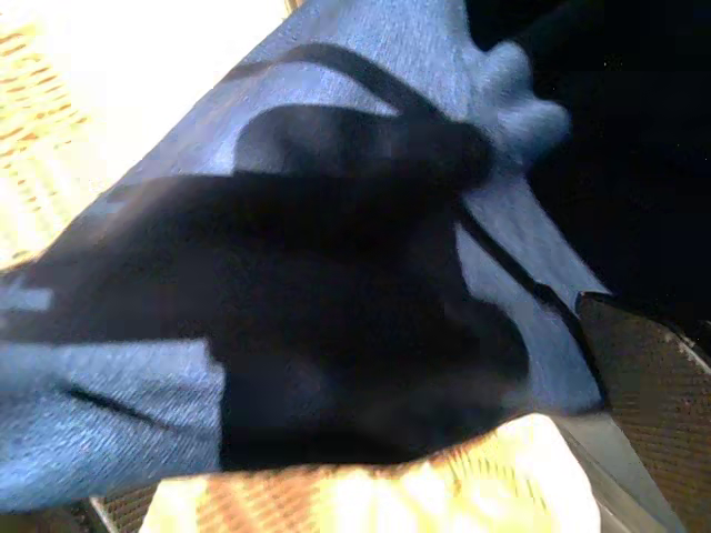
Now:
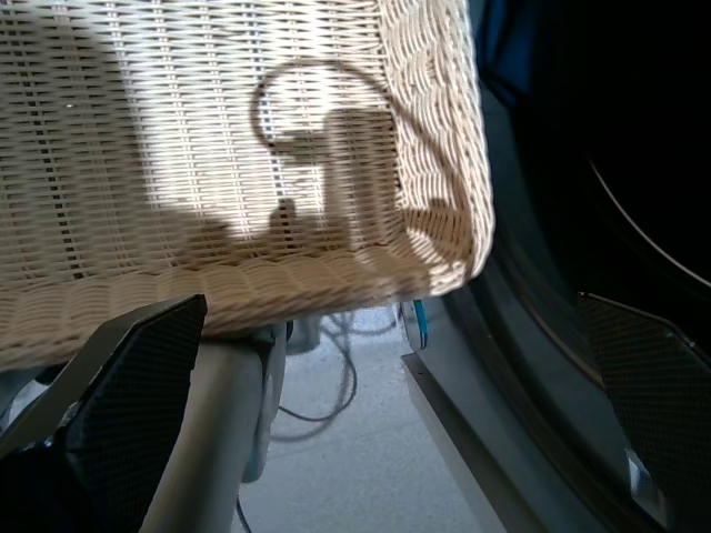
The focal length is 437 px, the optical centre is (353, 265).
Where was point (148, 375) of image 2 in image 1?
on the gripper
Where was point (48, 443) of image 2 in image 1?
on the gripper
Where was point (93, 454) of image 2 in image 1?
on the gripper
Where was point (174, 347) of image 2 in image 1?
on the gripper
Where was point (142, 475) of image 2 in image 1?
on the gripper
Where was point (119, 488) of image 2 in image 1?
on the gripper
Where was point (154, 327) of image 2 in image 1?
on the gripper
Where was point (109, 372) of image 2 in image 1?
on the gripper
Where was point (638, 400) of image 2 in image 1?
on the gripper
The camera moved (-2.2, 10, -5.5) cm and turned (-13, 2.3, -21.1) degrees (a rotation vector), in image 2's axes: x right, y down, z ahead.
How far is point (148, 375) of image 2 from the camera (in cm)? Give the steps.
Same point in image 1: it moves with the camera, so can't triangulate
Estimated depth ≈ 7.9 cm
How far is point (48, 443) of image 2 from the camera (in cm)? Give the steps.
Same point in image 1: it moves with the camera, so can't triangulate
Estimated depth ≈ 5.6 cm
